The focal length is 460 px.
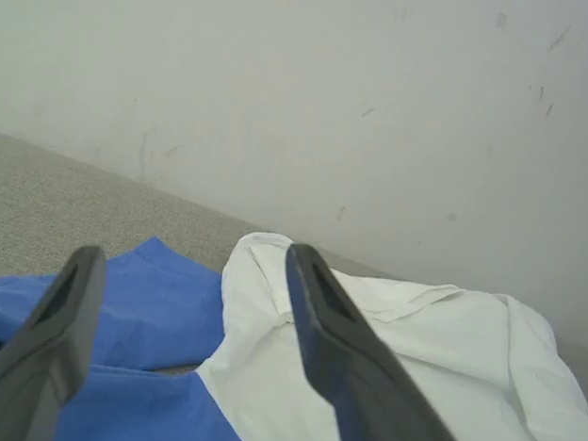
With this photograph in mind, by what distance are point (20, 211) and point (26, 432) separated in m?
0.293

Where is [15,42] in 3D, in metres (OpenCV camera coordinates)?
(-0.327, -0.210, 0.494)

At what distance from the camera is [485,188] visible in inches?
23.37

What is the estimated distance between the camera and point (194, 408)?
20.8 centimetres

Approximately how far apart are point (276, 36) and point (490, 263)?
39.1cm

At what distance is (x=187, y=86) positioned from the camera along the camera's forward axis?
0.526m

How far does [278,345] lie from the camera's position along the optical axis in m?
0.274

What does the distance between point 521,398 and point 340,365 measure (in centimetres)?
27.7

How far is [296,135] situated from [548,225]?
0.325m

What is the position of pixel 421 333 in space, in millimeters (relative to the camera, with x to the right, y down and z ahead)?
(87, 78, 351)

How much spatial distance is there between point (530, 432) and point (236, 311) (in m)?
0.185

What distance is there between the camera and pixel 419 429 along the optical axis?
68 mm

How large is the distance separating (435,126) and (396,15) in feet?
0.436

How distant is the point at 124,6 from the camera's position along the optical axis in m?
0.481

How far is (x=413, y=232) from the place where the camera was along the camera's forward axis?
0.620m

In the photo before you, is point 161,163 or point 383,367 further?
point 161,163

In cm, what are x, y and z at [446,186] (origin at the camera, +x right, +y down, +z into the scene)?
(17.7, -4.1, 59.2)

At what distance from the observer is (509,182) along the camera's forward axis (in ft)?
1.938

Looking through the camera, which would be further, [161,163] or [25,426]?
[161,163]

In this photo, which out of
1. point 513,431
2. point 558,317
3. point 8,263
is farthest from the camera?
point 558,317

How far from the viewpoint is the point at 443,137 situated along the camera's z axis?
562 millimetres

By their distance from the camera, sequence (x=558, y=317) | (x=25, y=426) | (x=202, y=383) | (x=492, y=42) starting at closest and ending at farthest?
(x=25, y=426) < (x=202, y=383) < (x=492, y=42) < (x=558, y=317)

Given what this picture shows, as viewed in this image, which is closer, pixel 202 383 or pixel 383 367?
pixel 383 367
